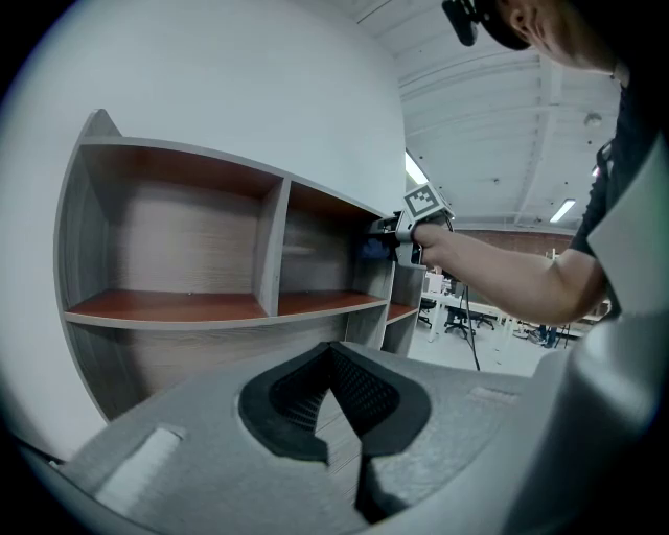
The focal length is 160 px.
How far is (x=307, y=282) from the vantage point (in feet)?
1.341

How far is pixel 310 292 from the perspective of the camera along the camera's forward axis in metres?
0.407

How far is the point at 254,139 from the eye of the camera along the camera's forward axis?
0.278 metres

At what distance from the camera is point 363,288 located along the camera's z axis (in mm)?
479

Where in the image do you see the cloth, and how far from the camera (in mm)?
[371, 250], 364 mm

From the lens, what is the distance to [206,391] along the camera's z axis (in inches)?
9.84

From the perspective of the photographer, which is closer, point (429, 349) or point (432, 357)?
point (432, 357)

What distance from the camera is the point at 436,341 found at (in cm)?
218.2

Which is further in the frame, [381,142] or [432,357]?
[432,357]

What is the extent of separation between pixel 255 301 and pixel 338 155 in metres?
0.462

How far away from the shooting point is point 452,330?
257.6cm

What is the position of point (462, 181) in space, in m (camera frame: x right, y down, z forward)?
(2.570, -1.667, 2.391)

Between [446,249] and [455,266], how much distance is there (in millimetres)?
35

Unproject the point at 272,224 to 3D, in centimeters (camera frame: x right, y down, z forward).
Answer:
(-9.1, -6.2, 22.5)

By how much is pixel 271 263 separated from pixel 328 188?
0.160 metres

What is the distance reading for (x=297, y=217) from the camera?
37.4 cm

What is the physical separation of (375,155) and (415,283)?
54.0cm

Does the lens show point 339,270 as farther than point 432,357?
No
